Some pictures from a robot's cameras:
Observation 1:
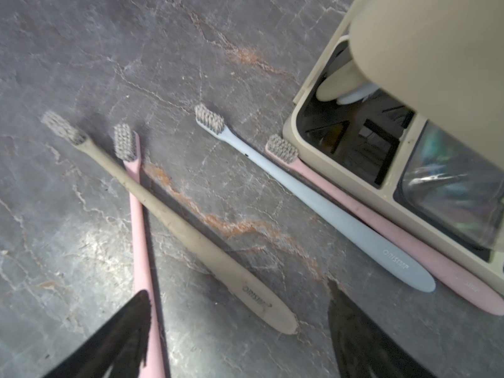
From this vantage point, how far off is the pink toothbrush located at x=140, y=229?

13 centimetres

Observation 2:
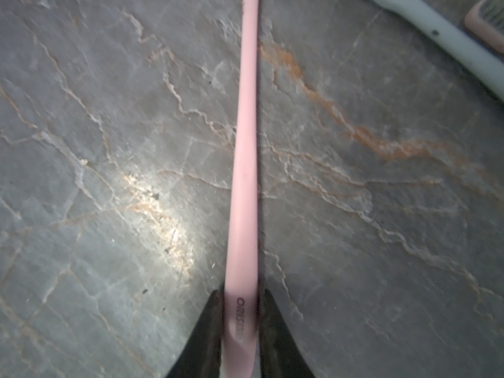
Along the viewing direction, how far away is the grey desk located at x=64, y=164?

9 centimetres

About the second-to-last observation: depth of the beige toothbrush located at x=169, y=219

13 centimetres

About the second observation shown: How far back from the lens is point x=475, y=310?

10 centimetres

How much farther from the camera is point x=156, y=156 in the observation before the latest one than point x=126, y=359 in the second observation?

4 centimetres

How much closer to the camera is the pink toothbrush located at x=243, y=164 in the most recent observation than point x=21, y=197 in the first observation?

3 centimetres

